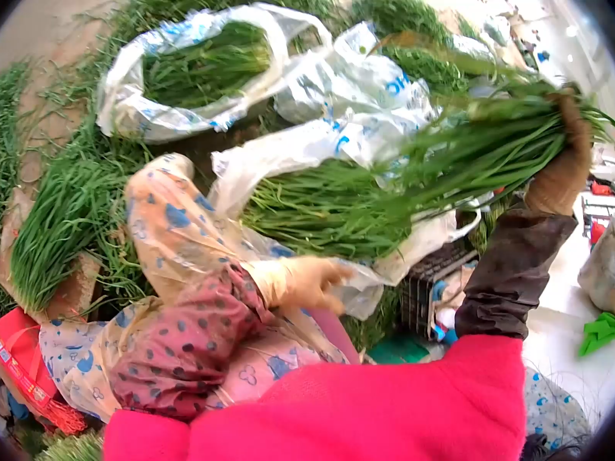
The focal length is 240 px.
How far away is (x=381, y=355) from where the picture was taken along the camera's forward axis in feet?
3.232

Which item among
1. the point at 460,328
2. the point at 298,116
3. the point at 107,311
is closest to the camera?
the point at 460,328

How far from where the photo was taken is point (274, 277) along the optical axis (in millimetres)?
251

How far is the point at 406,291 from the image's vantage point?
3.257 ft

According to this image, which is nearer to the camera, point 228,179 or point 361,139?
point 228,179

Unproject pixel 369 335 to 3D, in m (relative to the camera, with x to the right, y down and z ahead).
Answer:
(0.306, 0.508, 1.040)

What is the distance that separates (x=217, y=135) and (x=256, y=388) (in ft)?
2.566

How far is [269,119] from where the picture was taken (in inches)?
30.41

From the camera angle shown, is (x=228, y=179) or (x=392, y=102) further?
(x=392, y=102)

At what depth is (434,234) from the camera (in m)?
0.496

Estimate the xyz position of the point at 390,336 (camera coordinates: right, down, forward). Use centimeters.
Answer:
(43.5, 54.2, 107.5)

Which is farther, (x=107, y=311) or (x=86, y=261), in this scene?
(x=107, y=311)

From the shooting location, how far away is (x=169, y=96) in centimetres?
51.1

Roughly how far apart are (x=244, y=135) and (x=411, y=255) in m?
0.678

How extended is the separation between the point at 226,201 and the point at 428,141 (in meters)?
0.297

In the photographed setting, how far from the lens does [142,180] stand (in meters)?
0.271

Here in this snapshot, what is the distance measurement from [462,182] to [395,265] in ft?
1.420

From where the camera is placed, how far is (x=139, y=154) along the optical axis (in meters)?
0.527

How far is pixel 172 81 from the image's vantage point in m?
0.495

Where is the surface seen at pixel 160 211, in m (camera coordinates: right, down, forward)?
(-0.201, -0.027, 0.277)

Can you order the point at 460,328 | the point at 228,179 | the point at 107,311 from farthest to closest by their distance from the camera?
the point at 107,311, the point at 228,179, the point at 460,328

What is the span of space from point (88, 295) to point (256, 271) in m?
0.493

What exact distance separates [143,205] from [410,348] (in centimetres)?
114.2
